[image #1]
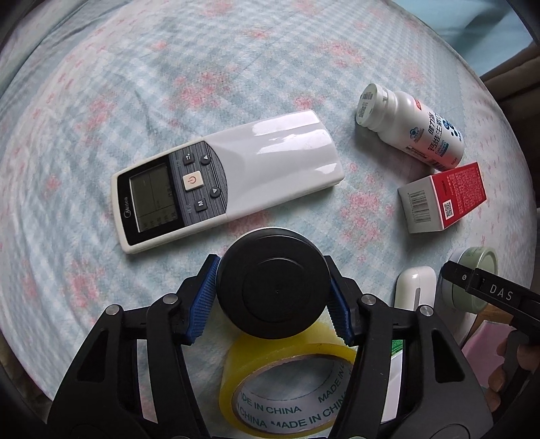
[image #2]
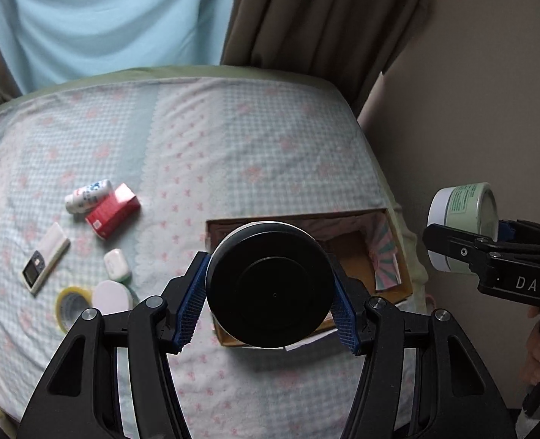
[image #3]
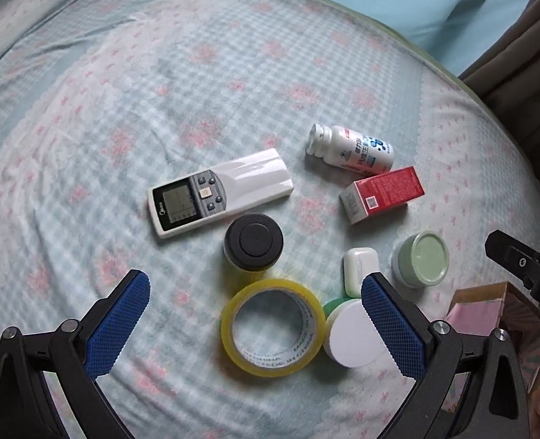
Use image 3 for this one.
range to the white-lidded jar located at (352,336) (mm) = 211
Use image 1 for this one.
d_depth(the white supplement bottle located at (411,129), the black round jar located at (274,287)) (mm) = 41
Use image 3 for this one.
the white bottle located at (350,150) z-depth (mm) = 276
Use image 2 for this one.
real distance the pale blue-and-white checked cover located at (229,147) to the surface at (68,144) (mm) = 427
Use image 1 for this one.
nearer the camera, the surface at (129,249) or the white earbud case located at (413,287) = surface at (129,249)
